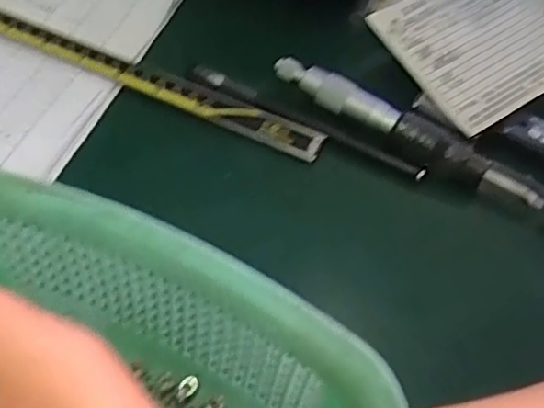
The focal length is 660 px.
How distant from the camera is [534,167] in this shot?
13.59 inches

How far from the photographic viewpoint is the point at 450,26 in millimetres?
361

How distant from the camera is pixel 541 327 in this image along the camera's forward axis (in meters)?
0.380

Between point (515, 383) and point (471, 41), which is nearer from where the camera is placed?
point (471, 41)

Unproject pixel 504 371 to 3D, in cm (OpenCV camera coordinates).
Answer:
(13.9, 10.1, 40.2)

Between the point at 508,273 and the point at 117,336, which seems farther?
the point at 508,273

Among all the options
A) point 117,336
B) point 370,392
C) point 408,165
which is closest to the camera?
point 370,392

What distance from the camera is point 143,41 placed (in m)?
0.386

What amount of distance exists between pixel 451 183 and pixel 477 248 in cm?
4.7

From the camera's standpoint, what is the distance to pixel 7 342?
0.122m

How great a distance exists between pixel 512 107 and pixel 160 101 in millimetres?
188

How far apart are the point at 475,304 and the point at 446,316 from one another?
21 mm

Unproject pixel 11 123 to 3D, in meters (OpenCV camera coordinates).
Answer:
(-0.141, -0.043, 0.356)

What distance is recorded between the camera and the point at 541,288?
0.369 meters

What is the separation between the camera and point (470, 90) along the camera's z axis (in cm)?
34.6

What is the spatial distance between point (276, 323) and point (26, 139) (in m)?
0.194

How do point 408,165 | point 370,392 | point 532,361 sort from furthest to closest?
1. point 532,361
2. point 408,165
3. point 370,392

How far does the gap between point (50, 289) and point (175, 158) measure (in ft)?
0.338

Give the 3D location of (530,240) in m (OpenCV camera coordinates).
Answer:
(0.137, 0.019, 0.353)

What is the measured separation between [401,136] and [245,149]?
0.271 feet

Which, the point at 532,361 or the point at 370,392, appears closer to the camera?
the point at 370,392

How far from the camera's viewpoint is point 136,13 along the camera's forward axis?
39.5cm

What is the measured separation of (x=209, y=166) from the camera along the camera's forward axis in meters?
0.360
